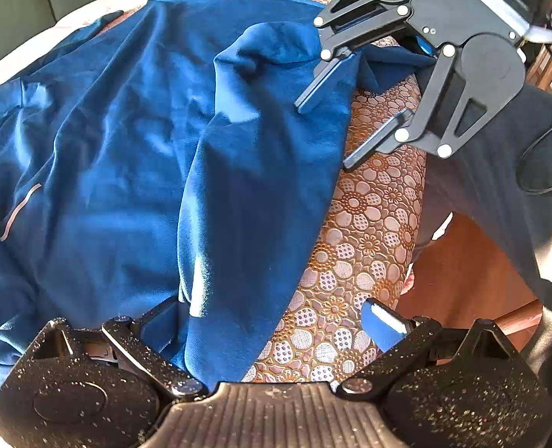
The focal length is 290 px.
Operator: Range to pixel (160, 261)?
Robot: It's 6.5 inches away.
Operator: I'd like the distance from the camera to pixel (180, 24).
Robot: Looks like 14.4 inches.
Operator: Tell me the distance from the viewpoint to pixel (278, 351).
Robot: It's about 5.7 inches away.
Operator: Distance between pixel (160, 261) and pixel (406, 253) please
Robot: It comes to 6.4 inches.
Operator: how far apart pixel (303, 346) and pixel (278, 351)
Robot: Best guess: 0.6 inches.
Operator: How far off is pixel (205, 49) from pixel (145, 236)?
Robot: I'd say 10.4 inches.
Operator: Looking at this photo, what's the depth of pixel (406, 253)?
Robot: Approximately 7.4 inches.
